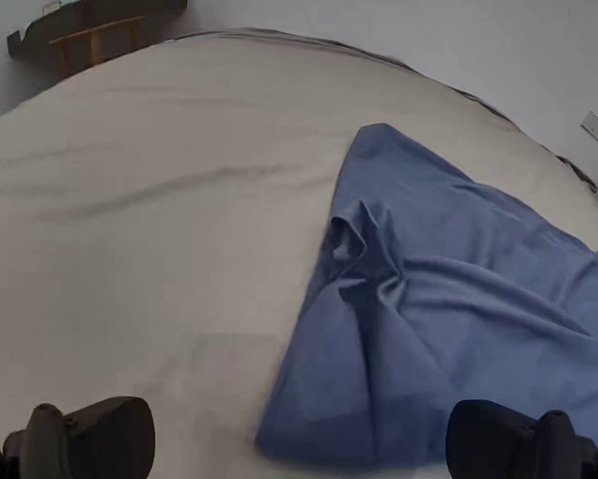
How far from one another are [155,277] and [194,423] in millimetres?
82

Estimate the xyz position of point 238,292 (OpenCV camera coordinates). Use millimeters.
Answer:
(-33, 28, 145)

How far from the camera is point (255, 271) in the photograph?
6.14 inches

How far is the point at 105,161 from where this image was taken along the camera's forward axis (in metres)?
0.21

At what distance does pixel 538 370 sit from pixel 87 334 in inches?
11.12

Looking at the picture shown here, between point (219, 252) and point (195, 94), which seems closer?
point (219, 252)

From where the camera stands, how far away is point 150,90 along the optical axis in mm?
352

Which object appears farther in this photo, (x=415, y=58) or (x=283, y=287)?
(x=415, y=58)

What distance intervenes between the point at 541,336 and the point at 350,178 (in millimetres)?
207

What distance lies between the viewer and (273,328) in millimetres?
133

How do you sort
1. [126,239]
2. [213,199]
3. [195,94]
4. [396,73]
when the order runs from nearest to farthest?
[126,239]
[213,199]
[195,94]
[396,73]

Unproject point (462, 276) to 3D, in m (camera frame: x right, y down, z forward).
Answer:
(0.116, 0.024, 0.172)

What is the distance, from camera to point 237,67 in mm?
478

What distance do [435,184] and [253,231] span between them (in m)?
0.20

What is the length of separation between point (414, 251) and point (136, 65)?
0.67m

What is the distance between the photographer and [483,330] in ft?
0.49

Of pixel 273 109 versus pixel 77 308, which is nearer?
pixel 77 308

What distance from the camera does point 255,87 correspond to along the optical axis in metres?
0.39

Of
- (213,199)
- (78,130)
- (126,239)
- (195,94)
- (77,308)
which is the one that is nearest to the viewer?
(77,308)

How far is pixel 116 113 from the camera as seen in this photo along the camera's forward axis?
288 millimetres

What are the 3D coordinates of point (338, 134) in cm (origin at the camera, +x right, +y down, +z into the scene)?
(4.6, -12.4, 30.8)

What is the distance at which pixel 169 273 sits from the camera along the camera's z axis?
0.14 metres

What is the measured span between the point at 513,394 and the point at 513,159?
548mm
